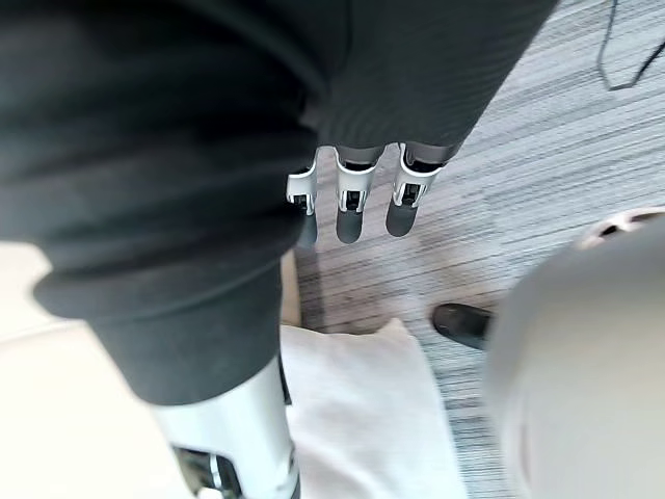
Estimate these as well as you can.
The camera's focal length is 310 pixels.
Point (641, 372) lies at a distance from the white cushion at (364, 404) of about twenty-seven centimetres.
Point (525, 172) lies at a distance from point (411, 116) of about fifty-nine centimetres.
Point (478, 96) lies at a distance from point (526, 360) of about ten centimetres.
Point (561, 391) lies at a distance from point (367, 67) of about eleven centimetres.
